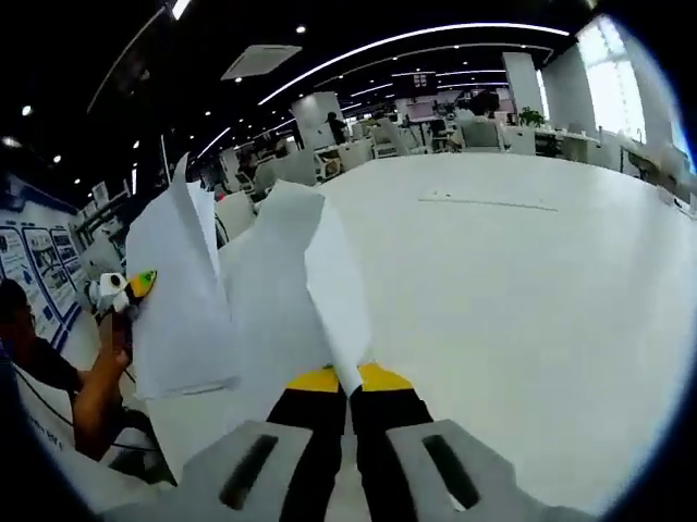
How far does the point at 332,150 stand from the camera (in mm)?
3461

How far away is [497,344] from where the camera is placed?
5.86 inches

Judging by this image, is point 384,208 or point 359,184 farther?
point 359,184

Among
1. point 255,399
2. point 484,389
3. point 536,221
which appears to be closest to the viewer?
point 484,389

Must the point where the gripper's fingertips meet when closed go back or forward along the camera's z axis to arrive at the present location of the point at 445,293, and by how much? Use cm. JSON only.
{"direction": "forward", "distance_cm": 8.9}

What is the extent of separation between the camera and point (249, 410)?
156 mm

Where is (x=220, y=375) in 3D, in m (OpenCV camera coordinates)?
(-0.139, 0.121, 0.198)

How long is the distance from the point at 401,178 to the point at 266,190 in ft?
7.797

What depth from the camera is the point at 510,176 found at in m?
0.453

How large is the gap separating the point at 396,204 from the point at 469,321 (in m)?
0.324

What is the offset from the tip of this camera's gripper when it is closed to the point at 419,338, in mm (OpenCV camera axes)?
(49, 9, 54)

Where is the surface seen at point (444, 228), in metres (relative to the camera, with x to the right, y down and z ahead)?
(0.144, -0.053, 0.322)

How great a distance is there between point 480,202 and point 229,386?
1.554 ft

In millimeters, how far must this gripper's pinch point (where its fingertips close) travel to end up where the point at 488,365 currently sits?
96

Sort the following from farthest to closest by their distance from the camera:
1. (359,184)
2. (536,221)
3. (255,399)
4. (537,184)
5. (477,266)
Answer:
(359,184), (537,184), (536,221), (477,266), (255,399)

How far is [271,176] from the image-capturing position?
265.8 centimetres

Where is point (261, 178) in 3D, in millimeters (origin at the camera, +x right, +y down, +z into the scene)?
(-1157, -1129, 2734)

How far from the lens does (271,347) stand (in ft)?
0.707

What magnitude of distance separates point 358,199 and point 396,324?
15.96 inches

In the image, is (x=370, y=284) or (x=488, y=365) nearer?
(x=488, y=365)

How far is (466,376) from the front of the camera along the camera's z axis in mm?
137

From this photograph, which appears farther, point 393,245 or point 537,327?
point 393,245

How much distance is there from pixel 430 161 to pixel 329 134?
5179 millimetres

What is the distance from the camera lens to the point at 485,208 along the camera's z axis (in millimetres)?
345

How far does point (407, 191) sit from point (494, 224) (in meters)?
0.256

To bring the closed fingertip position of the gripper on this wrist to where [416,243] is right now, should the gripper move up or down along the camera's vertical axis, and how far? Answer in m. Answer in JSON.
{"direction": "up", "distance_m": 0.085}

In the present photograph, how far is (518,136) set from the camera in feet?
6.132
